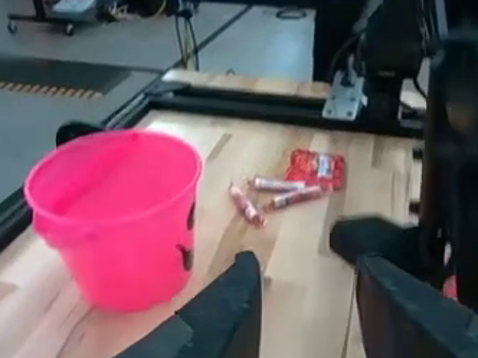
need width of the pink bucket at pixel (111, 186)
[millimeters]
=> 123 millimeters
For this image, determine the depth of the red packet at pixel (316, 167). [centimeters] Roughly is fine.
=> 61 centimeters
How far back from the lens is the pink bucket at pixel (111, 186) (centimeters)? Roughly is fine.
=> 47 centimeters
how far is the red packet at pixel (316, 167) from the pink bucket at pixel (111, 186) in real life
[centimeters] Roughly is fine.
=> 26 centimeters
